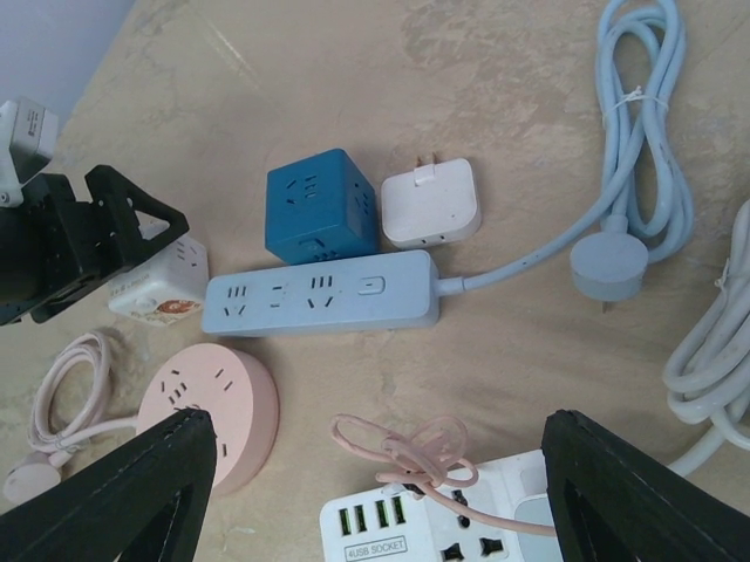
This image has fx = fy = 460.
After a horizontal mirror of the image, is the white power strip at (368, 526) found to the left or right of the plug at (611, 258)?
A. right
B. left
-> A. right
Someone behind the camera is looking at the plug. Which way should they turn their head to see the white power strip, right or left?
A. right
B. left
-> B. left
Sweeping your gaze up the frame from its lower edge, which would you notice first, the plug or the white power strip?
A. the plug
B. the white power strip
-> B. the white power strip
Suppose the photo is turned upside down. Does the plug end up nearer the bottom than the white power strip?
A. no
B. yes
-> B. yes
